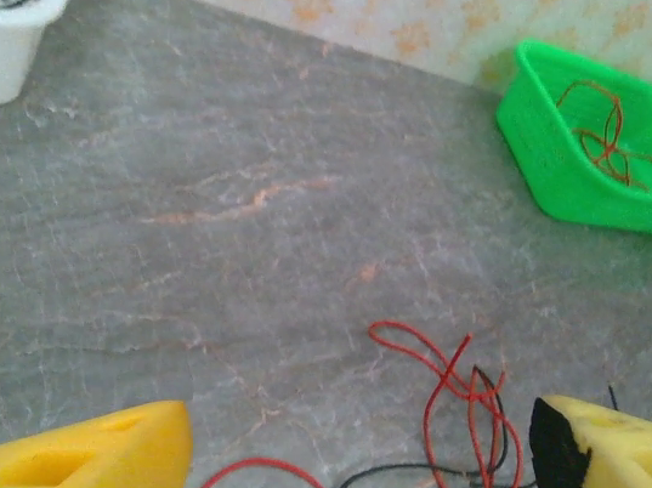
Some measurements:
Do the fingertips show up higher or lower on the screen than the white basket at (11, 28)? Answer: lower
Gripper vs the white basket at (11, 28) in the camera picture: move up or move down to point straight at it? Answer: up
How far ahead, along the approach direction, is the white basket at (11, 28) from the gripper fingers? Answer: approximately 22.8 centimeters
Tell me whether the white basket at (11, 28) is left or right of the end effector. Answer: left
